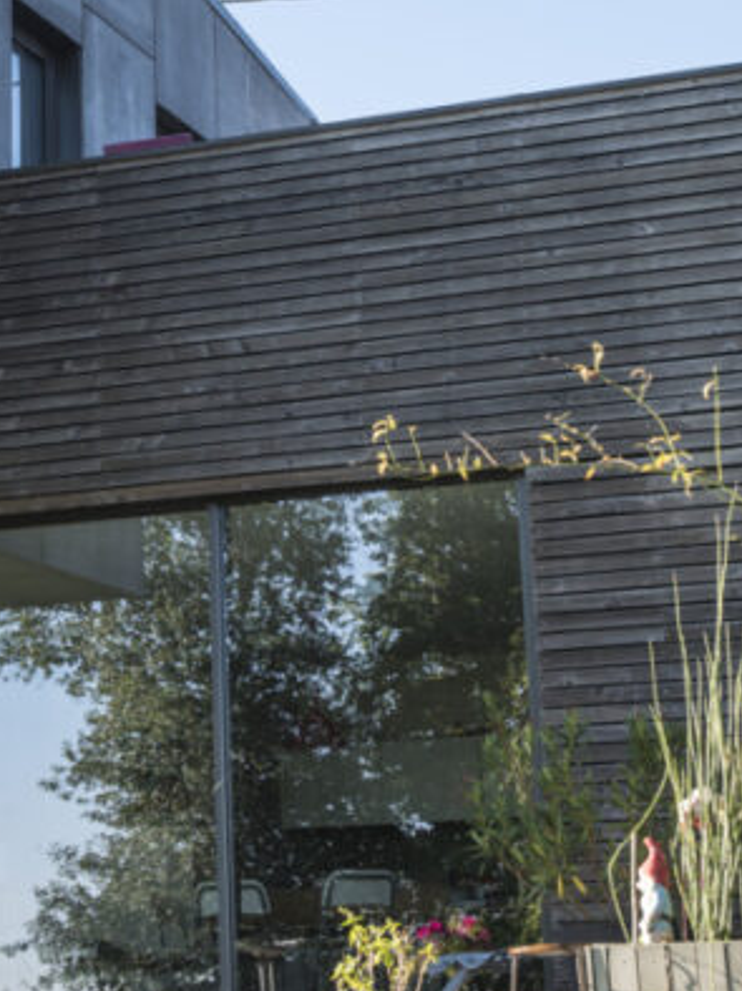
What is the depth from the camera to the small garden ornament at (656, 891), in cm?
558.6
